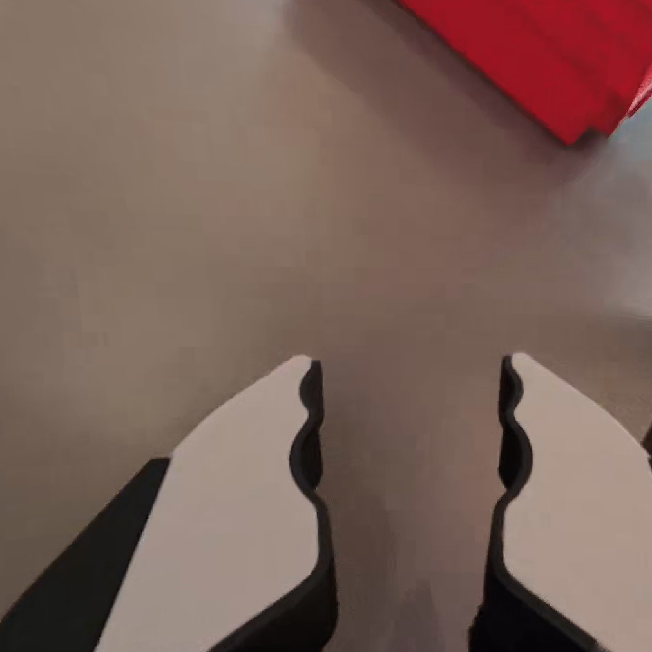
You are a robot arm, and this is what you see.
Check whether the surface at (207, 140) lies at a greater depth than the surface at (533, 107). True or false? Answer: False
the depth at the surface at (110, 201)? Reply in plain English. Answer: Looking through the camera, the surface at (110, 201) is about 9.7 in away.
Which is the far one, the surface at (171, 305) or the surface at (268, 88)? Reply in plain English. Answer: For the surface at (171, 305) versus the surface at (268, 88), the deeper object is the surface at (268, 88).
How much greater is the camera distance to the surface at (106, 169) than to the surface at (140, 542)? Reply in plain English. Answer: The difference in camera distance, the surface at (106, 169) minus the surface at (140, 542), is 7.0 in.
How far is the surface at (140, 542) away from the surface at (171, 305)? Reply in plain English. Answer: The surface at (171, 305) lies at a distance from the surface at (140, 542) of about 6.1 in.
